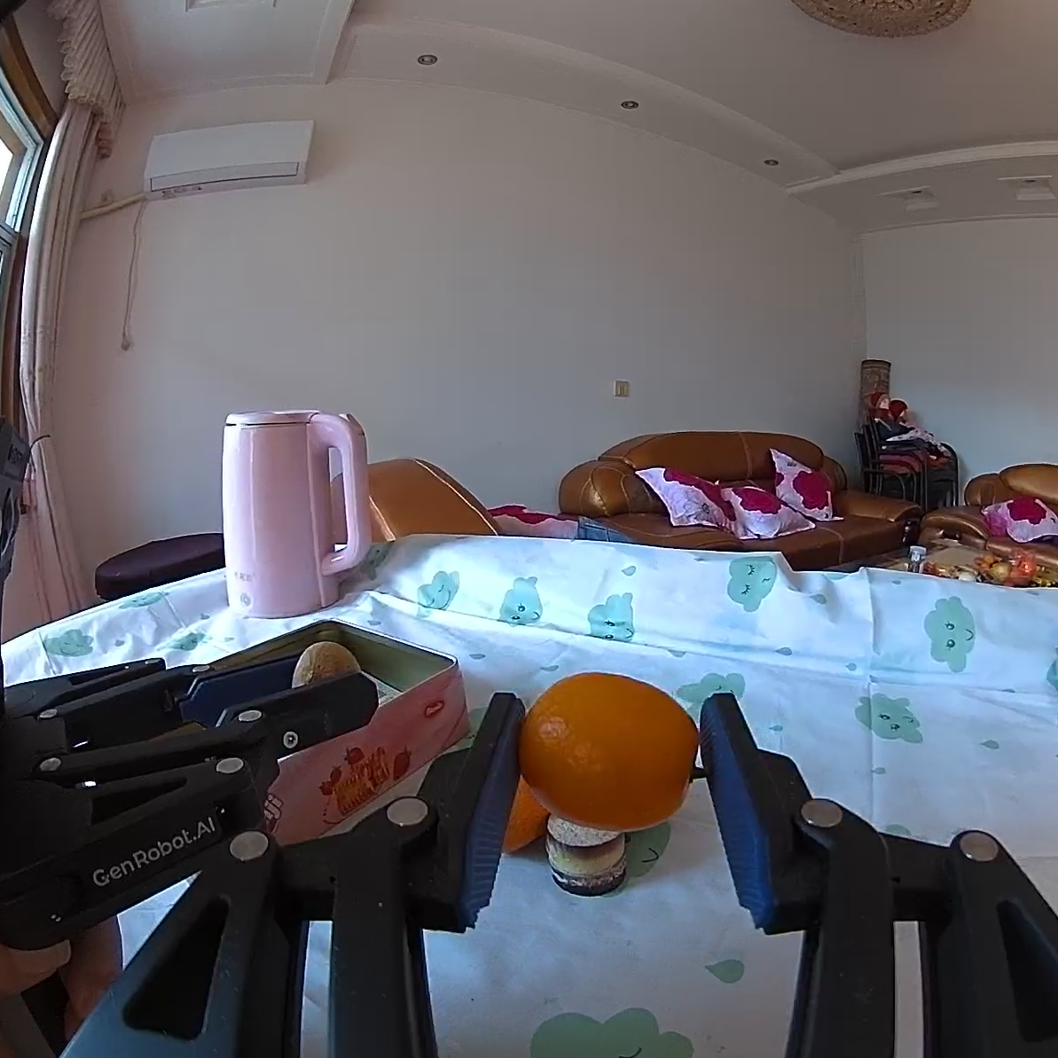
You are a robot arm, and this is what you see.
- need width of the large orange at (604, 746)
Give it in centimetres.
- 3.5 centimetres
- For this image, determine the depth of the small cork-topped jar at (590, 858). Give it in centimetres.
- 19.5 centimetres
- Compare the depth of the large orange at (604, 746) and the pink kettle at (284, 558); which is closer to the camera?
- the large orange
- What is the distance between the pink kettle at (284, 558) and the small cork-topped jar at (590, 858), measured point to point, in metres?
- 0.467 metres
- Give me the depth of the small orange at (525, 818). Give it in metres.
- 0.209 metres
